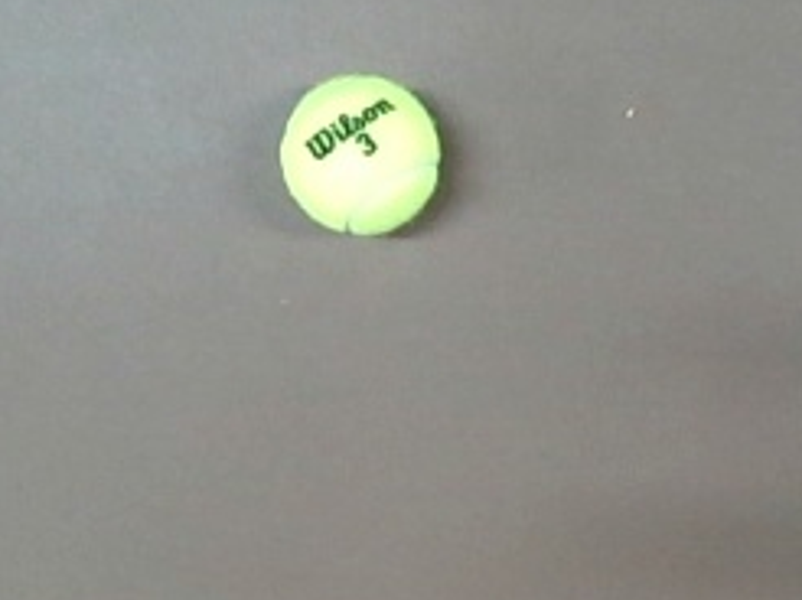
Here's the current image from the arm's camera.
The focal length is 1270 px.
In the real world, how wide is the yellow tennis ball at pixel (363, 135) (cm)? 6.7 centimeters.
